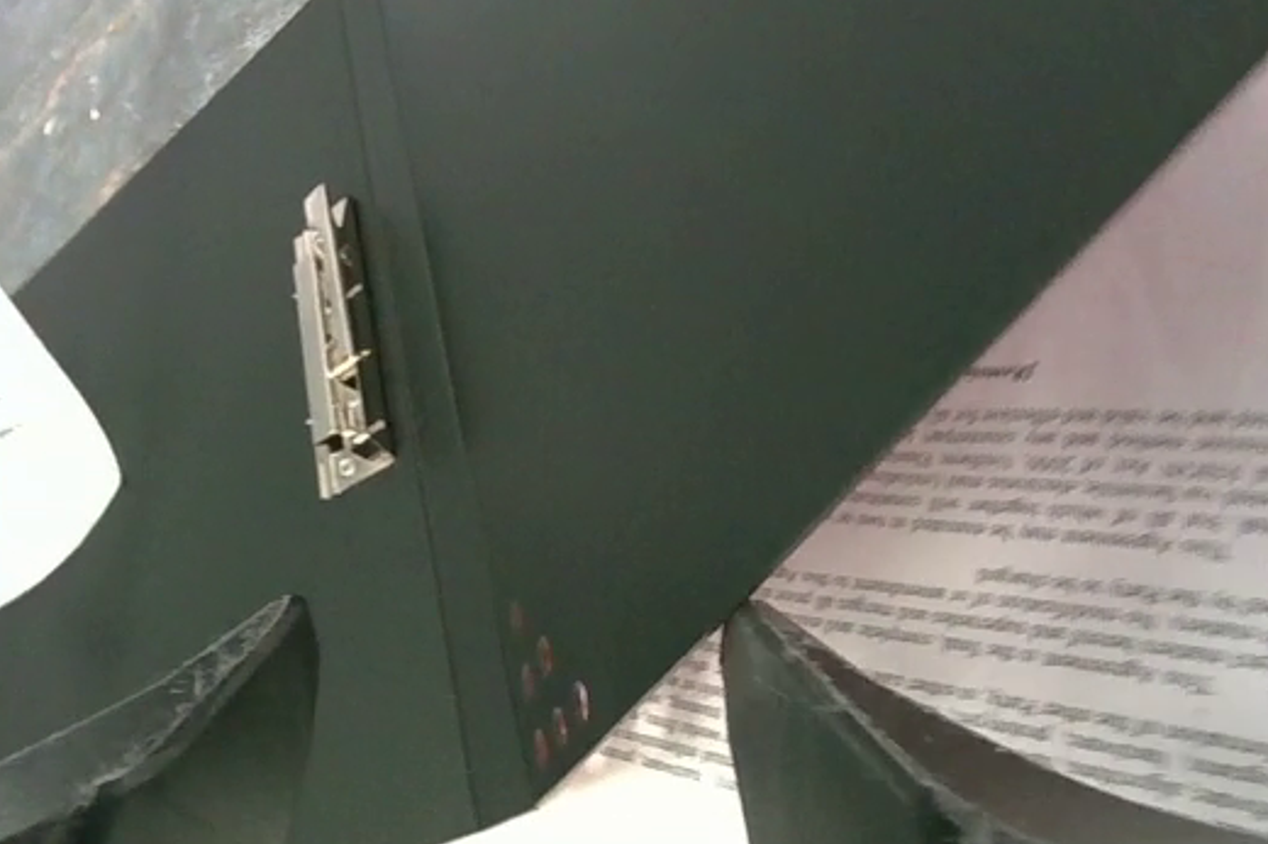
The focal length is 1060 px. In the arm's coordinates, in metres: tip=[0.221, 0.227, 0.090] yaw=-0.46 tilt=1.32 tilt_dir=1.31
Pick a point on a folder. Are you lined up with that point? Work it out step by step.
Folder: pixel (637, 184)
Going straight down, the gripper lands at: (763, 702)
Error right in the picture ≈ -0.022 m
Error up in the picture ≈ 0.132 m
Picture right, in the arm's axes = (cos(yaw), sin(yaw)) = (cos(-0.46), sin(-0.46)) = (0.896, -0.444)
Picture up, in the arm's axes = (-sin(yaw), cos(yaw)) = (0.444, 0.896)
Move = error right × picture right + error up × picture up = -0.022 × (0.896, -0.444) + 0.132 × (0.444, 0.896) = (0.039, 0.128) m
New position = tip + move = (0.221, 0.227) + (0.039, 0.128) = (0.260, 0.355) m
Length of the move = √(0.039² + 0.128²) = 0.134 m
Lined up (within 0.02 m)? 0.134 ≥ 0.02, so no
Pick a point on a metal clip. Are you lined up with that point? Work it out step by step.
Metal clip: pixel (342, 379)
Going straight down, the gripper lands at: (763, 702)
Error right in the picture ≈ -0.119 m
Error up in the picture ≈ 0.105 m
Picture right, in the arm's axes = (cos(yaw), sin(yaw)) = (cos(-0.46), sin(-0.46)) = (0.896, -0.444)
Picture up, in the arm's axes = (-sin(yaw), cos(yaw)) = (0.444, 0.896)
Move = error right × picture right + error up × picture up = -0.119 × (0.896, -0.444) + 0.105 × (0.444, 0.896) = (-0.060, 0.147) m
New position = tip + move = (0.221, 0.227) + (-0.060, 0.147) = (0.161, 0.374) m
Length of the move = √((-0.060)² + 0.147²) = 0.159 m
Lined up (within 0.02 m)? 0.159 ≥ 0.02, so no
